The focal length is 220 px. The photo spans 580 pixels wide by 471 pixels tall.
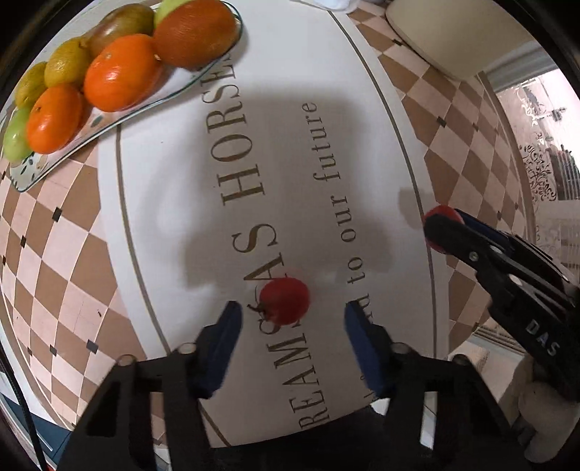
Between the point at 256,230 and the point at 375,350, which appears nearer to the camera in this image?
the point at 375,350

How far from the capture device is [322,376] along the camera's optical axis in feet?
0.515

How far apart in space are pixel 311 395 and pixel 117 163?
0.795 feet

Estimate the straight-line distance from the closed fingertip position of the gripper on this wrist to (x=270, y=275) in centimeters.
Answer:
2.6

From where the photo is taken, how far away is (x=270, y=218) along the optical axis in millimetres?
145

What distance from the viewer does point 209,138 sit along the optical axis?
0.441ft

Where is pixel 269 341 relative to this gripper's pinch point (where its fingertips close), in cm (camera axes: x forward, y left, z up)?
(1.8, 1.6, -3.3)

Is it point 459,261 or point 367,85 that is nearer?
point 367,85

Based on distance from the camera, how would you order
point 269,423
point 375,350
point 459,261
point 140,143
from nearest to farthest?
1. point 375,350
2. point 140,143
3. point 269,423
4. point 459,261

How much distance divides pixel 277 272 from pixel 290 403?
0.377ft

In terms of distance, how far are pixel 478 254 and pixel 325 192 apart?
0.349 feet

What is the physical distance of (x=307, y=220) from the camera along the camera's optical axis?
14.9cm

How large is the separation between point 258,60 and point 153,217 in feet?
0.497

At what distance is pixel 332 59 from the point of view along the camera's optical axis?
148 millimetres

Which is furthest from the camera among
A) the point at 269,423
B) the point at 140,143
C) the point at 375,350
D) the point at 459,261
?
the point at 459,261

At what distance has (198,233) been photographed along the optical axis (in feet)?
0.448

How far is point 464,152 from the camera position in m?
0.179

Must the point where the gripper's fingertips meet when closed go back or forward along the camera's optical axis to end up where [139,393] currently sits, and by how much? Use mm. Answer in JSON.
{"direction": "back", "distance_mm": 79}

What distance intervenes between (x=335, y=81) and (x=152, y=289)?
0.218m

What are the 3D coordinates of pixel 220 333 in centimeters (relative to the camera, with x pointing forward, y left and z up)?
(8.6, 3.1, -3.7)

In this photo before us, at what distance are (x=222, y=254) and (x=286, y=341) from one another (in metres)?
0.076

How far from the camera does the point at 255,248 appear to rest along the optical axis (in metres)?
0.144

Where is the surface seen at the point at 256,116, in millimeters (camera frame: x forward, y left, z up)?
(140, 26, 93)

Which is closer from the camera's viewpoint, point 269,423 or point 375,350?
point 375,350

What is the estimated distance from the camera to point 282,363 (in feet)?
0.494

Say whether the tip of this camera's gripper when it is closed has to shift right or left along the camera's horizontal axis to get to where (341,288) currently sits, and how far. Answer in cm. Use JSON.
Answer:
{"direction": "right", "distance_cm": 3.6}

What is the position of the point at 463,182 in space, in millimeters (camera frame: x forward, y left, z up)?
(179, -183, 69)
